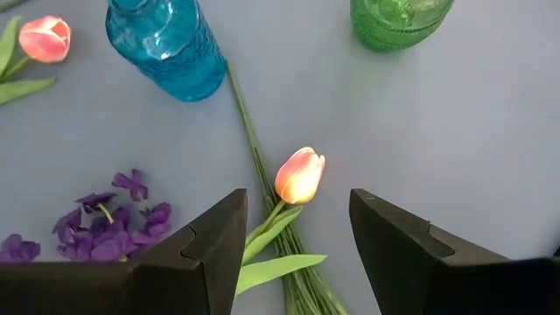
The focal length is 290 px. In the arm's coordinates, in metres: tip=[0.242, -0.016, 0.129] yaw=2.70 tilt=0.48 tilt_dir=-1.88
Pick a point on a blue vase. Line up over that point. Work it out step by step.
Blue vase: at (160, 35)
Where the gripper would land: (303, 196)
Error right in the image: about -0.086 m
Error up in the image: about 0.099 m
Image right, in the arm's axes = (cos(yaw), sin(yaw)) = (cos(2.70), sin(2.70)) = (-0.904, 0.427)
Image up, in the arm's axes = (-sin(yaw), cos(yaw)) = (-0.427, -0.904)
Move = error right * image right + error up * image up = -0.086 * (-0.904, 0.427) + 0.099 * (-0.427, -0.904) = (0.035, -0.126) m
Goal = tip + move = (0.242, -0.016) + (0.035, -0.126) = (0.277, -0.142) m
Distance to move = sqrt(0.035^2 + (-0.126)^2) = 0.131 m
Lined up already (within 0.02 m)? 0.131 >= 0.02, so no
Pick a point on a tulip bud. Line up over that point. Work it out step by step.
Tulip bud: at (300, 171)
Where the gripper would land: (303, 196)
Error right in the image: about -0.001 m
Error up in the image: about 0.019 m
Image right, in the arm's axes = (cos(yaw), sin(yaw)) = (cos(2.70), sin(2.70)) = (-0.904, 0.427)
Image up, in the arm's axes = (-sin(yaw), cos(yaw)) = (-0.427, -0.904)
Move = error right * image right + error up * image up = -0.001 * (-0.904, 0.427) + 0.019 * (-0.427, -0.904) = (-0.007, -0.018) m
Goal = tip + move = (0.242, -0.016) + (-0.007, -0.018) = (0.235, -0.034) m
Distance to move = sqrt((-0.007)^2 + (-0.018)^2) = 0.019 m
Lined up already (within 0.02 m)? 0.019 < 0.02, so yes
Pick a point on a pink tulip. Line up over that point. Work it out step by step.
Pink tulip: at (45, 33)
Where the gripper would land: (303, 196)
Error right in the image: about -0.208 m
Error up in the image: about 0.132 m
Image right, in the arm's axes = (cos(yaw), sin(yaw)) = (cos(2.70), sin(2.70)) = (-0.904, 0.427)
Image up, in the arm's axes = (-sin(yaw), cos(yaw)) = (-0.427, -0.904)
Move = error right * image right + error up * image up = -0.208 * (-0.904, 0.427) + 0.132 * (-0.427, -0.904) = (0.132, -0.208) m
Goal = tip + move = (0.242, -0.016) + (0.132, -0.208) = (0.374, -0.224) m
Distance to move = sqrt(0.132^2 + (-0.208)^2) = 0.246 m
Lined up already (within 0.02 m)? 0.246 >= 0.02, so no
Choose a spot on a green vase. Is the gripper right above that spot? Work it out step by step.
Green vase: at (395, 23)
Where the gripper would land: (303, 196)
Error right in the image: about 0.067 m
Error up in the image: about 0.123 m
Image right, in the arm's axes = (cos(yaw), sin(yaw)) = (cos(2.70), sin(2.70)) = (-0.904, 0.427)
Image up, in the arm's axes = (-sin(yaw), cos(yaw)) = (-0.427, -0.904)
Move = error right * image right + error up * image up = 0.067 * (-0.904, 0.427) + 0.123 * (-0.427, -0.904) = (-0.113, -0.083) m
Goal = tip + move = (0.242, -0.016) + (-0.113, -0.083) = (0.129, -0.099) m
Distance to move = sqrt((-0.113)^2 + (-0.083)^2) = 0.140 m
Lined up (within 0.02 m)? 0.140 >= 0.02, so no
